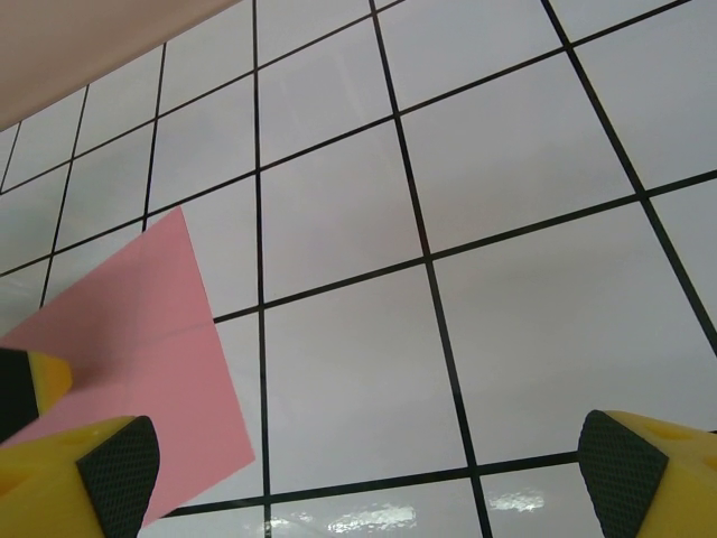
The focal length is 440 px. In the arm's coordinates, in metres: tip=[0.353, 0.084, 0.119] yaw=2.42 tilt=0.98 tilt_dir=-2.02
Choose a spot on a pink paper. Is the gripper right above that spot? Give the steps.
Pink paper: at (132, 327)
Going straight down, the gripper lands at: (470, 463)
Offset right in the image ~ -0.208 m
Offset up in the image ~ 0.090 m
Image right, in the arm's axes = (cos(yaw), sin(yaw)) = (cos(2.42), sin(2.42)) = (-0.751, 0.661)
Image up, in the arm's axes = (-sin(yaw), cos(yaw)) = (-0.661, -0.751)
Move = offset right * image right + offset up * image up = -0.208 * (-0.751, 0.661) + 0.090 * (-0.661, -0.751) = (0.097, -0.205) m
Target = tip + move = (0.353, 0.084) + (0.097, -0.205) = (0.450, -0.121) m
Distance to move = sqrt(0.097**2 + (-0.205)**2) = 0.227 m
Lined up (within 0.02 m)? 0.227 >= 0.02, so no
